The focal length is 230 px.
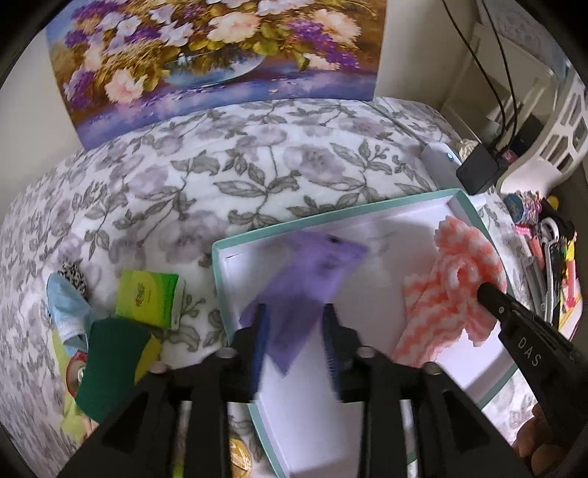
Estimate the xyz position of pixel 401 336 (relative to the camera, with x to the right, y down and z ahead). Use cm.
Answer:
(9.0, 7.0, 16.3)

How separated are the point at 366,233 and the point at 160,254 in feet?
0.695

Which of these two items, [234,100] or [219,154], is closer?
[219,154]

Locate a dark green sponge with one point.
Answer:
[110,360]

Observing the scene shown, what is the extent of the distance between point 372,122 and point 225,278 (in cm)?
32.3

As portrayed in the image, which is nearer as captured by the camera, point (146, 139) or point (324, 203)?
point (324, 203)

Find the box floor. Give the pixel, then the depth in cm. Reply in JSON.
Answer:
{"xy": [376, 294], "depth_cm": 19.2}

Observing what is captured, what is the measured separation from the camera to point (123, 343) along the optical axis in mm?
134

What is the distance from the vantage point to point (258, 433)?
11.9cm

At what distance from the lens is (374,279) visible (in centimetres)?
19.8

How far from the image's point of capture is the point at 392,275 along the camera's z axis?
0.655 feet

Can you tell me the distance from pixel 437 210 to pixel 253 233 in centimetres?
22.3

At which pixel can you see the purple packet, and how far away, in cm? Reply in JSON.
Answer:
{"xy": [312, 272], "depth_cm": 18.2}

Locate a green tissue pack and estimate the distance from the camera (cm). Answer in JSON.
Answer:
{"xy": [149, 294], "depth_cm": 16.2}

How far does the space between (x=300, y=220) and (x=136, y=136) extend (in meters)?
0.349

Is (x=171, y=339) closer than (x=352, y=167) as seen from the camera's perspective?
Yes

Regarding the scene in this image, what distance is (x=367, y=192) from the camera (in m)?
0.243

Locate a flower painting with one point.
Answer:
(221, 55)

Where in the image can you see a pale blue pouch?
(66, 309)

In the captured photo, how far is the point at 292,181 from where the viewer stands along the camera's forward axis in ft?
0.800

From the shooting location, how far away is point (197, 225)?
21.8 centimetres

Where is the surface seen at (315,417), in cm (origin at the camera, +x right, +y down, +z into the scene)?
(1.8, 13.5, 14.8)

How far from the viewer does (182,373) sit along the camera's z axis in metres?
0.070
